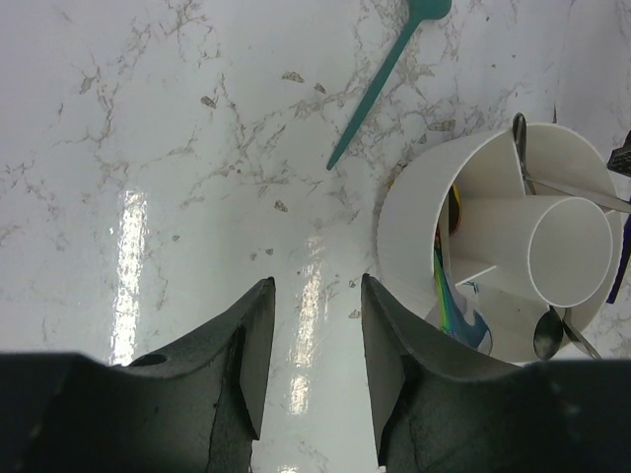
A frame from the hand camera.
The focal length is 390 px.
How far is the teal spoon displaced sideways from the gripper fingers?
That's 81 mm to the right.
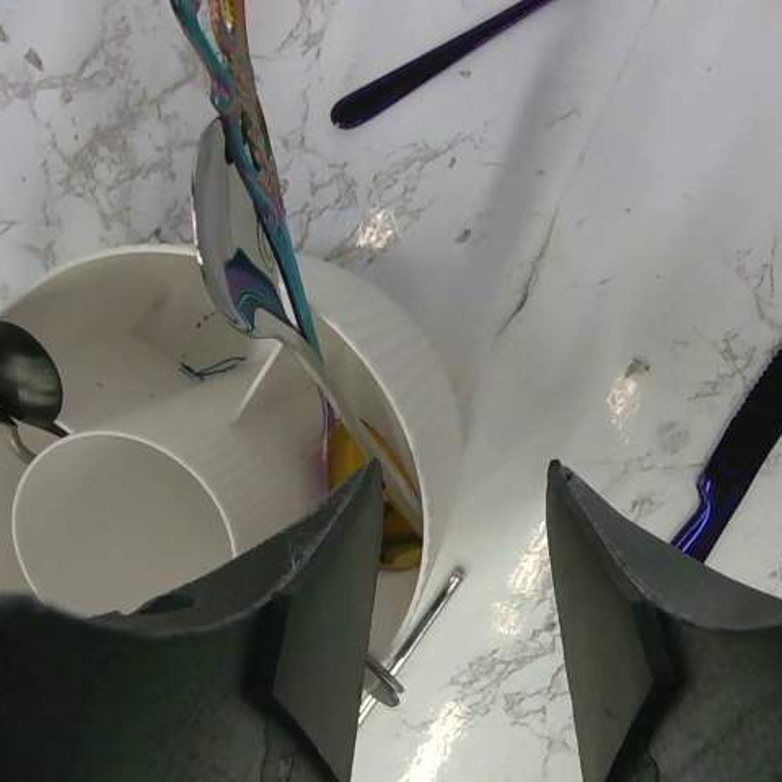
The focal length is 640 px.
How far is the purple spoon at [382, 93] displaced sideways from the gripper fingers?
That's 31 mm to the left.
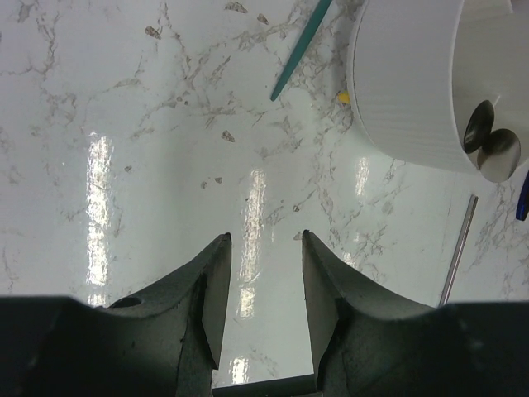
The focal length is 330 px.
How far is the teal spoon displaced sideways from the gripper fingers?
That's 39 mm to the right.
